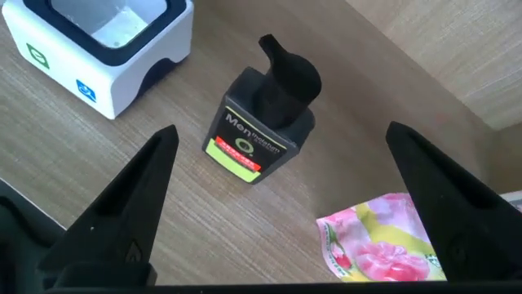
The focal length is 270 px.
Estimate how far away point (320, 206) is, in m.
0.27
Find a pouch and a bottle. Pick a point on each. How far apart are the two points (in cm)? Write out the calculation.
Pouch: pixel (379, 245), depth ≈ 18.3 cm
Bottle: pixel (261, 122), depth ≈ 17.0 cm
Difference across the image ≈ 11.7 cm
Depth difference = 18.3 - 17.0 = 1.3 cm
Distance = √(difference across the image² + depth difference²) = √(11.7² + 1.3²) = 11.8 cm
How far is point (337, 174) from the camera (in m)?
0.29
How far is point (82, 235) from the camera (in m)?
0.07
